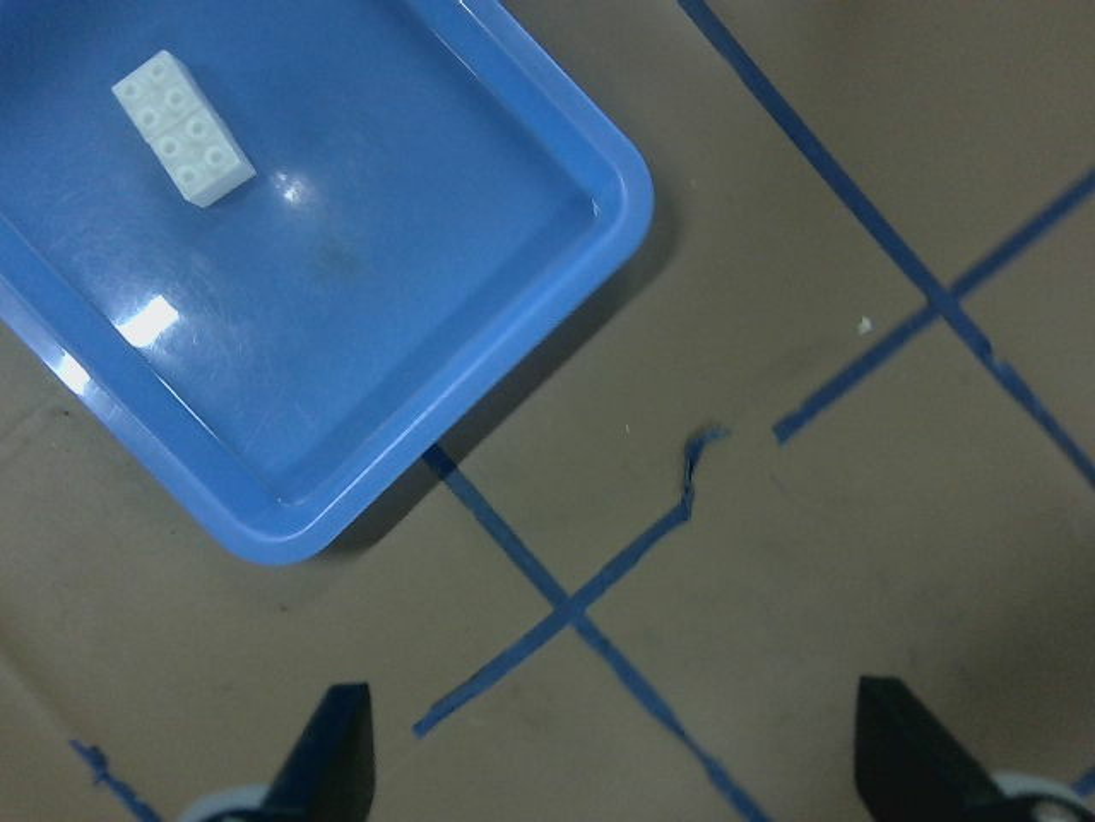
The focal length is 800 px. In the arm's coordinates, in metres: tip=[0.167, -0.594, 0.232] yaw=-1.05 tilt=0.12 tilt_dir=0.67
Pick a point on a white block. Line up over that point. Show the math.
White block: at (161, 98)
Spot straight below the gripper: (586, 531)
Gap right in the picture ≈ -0.195 m
Gap up in the picture ≈ 0.211 m
Picture right, in the arm's axes = (cos(yaw), sin(yaw)) = (cos(-1.05), sin(-1.05)) = (0.498, -0.867)
Picture up, in the arm's axes = (-sin(yaw), cos(yaw)) = (0.867, 0.498)
Move = gap right × picture right + gap up × picture up = -0.195 × (0.498, -0.867) + 0.211 × (0.867, 0.498) = (0.086, 0.274) m
Goal = tip + move = (0.167, -0.594) + (0.086, 0.274) = (0.253, -0.320) m
Distance to move = √(0.086² + 0.274²) = 0.287 m
Lined up to begin with (within 0.02 m)? 0.287 ≥ 0.02, so no
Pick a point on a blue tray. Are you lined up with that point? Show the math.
Blue tray: at (279, 341)
Spot straight below the gripper: (586, 531)
Gap right in the picture ≈ -0.150 m
Gap up in the picture ≈ 0.098 m
Picture right, in the arm's axes = (cos(yaw), sin(yaw)) = (cos(-1.05), sin(-1.05)) = (0.498, -0.867)
Picture up, in the arm's axes = (-sin(yaw), cos(yaw)) = (0.867, 0.498)
Move = gap right × picture right + gap up × picture up = -0.150 × (0.498, -0.867) + 0.098 × (0.867, 0.498) = (0.010, 0.179) m
Goal = tip + move = (0.167, -0.594) + (0.010, 0.179) = (0.177, -0.415) m
Distance to move = √(0.010² + 0.179²) = 0.179 m
Lined up (within 0.02 m)? 0.179 ≥ 0.02, so no
